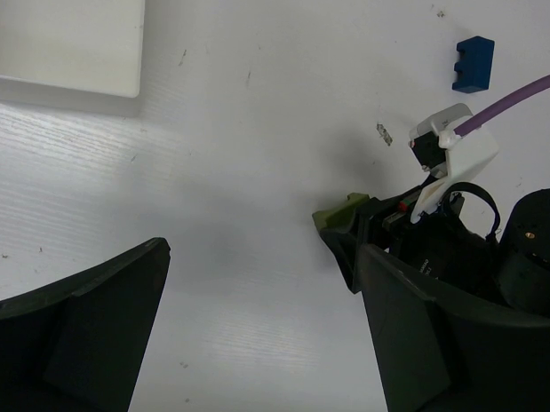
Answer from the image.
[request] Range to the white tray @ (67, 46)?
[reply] 28.5 cm, roughly.
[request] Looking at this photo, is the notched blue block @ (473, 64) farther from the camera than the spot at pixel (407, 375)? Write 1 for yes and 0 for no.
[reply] 1
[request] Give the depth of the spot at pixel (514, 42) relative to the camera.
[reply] Depth: 47.8 cm.
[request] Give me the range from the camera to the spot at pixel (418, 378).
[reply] The camera is 8.6 cm from the spot at pixel (418, 378).
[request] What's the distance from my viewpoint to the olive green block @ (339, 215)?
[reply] Maybe 37.2 cm.
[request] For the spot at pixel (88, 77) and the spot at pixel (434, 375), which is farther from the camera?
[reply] Farther: the spot at pixel (88, 77)
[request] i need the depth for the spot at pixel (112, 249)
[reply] About 31.6 cm.
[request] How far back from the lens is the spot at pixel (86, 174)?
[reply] Depth: 30.1 cm.
